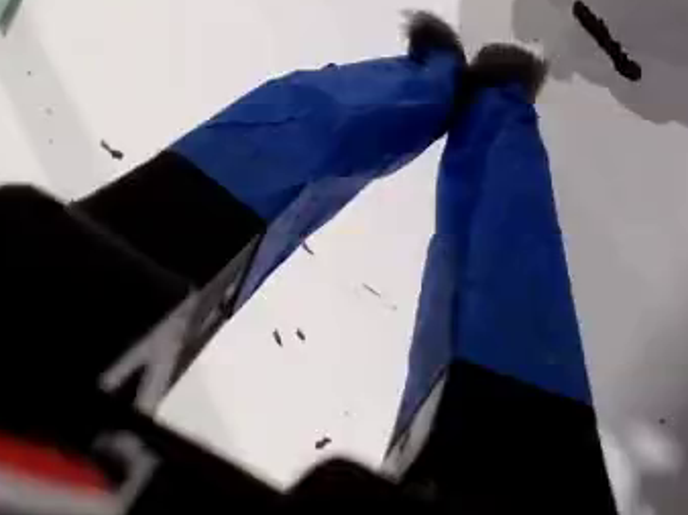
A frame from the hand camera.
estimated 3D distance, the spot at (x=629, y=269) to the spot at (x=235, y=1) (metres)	0.108
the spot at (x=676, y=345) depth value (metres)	0.177
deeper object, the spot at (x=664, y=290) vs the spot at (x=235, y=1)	spot at (x=235, y=1)
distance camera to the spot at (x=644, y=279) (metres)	0.176
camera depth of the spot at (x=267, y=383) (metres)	0.265
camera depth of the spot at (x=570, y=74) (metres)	0.170
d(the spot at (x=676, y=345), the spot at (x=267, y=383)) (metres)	0.119
